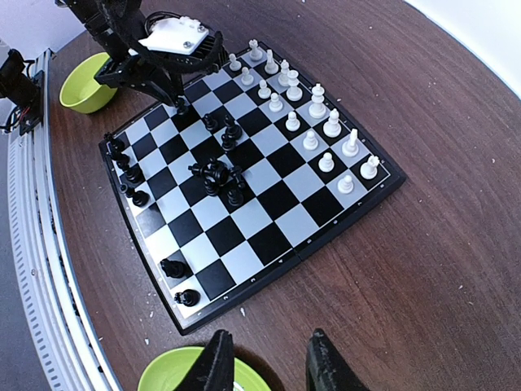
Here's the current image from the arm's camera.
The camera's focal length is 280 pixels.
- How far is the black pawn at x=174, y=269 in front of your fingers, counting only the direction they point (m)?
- Still 0.138 metres.
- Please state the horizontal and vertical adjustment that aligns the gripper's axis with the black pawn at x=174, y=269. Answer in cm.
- The gripper should go 8.9 centimetres left and 8.1 centimetres down.
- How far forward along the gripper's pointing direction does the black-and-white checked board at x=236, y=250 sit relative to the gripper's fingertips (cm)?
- 15.7 centimetres in the pointing direction.
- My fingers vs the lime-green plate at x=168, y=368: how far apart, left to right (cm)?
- Something like 10.0 centimetres left.
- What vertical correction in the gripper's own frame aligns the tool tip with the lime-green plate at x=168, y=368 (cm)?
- It's 17.2 centimetres down.
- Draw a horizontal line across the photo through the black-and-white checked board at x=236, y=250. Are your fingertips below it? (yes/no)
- Yes.
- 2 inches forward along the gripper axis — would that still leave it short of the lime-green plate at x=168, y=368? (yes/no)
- Yes
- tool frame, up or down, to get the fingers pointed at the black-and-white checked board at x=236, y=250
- Go down.
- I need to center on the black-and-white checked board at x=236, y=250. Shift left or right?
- I'd say left.
